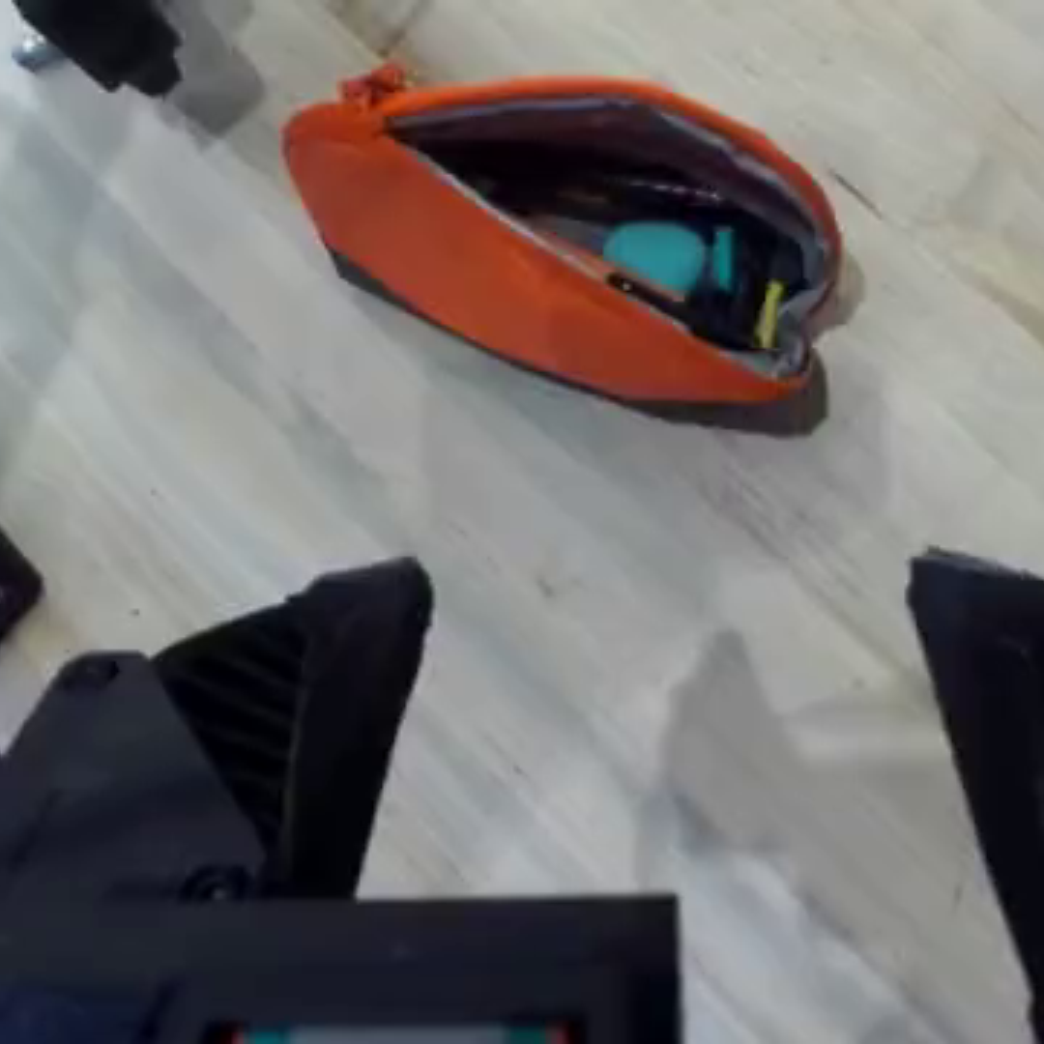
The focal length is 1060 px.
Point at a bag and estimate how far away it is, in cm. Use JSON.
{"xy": [479, 268], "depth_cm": 39.1}
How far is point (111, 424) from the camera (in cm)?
50.1
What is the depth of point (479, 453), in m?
0.463
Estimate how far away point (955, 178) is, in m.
0.434
